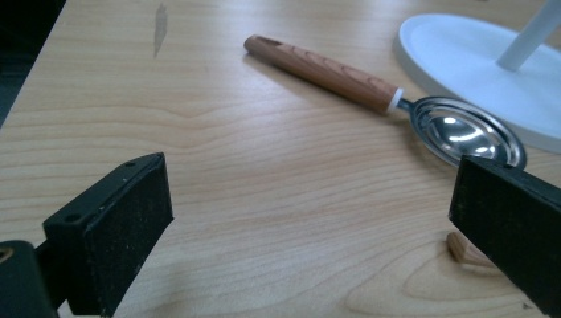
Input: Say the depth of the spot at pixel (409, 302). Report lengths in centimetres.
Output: 11.9
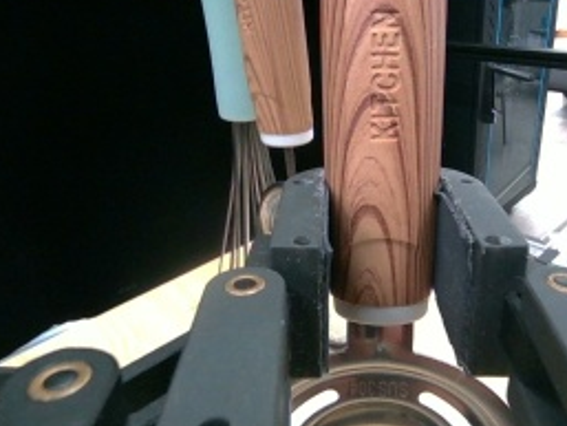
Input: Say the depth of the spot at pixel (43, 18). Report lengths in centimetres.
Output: 101.9
